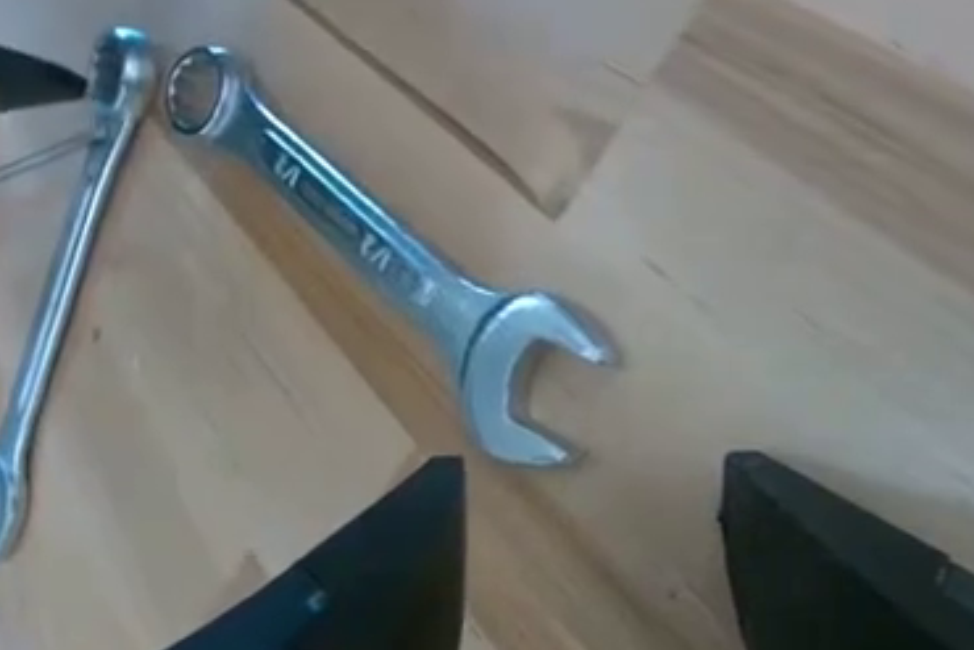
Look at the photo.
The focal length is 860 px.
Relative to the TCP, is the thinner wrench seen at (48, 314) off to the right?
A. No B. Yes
A
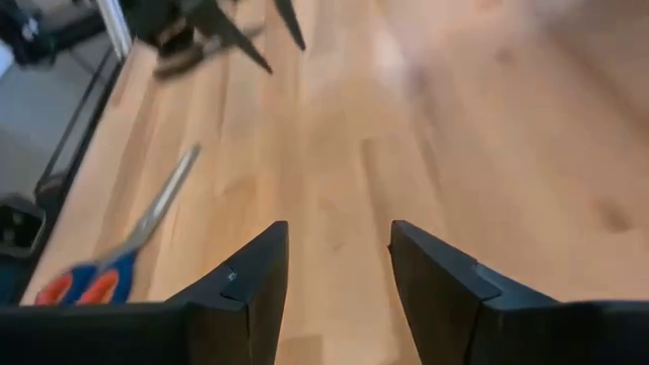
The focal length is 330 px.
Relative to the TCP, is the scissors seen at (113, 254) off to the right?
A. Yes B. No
B
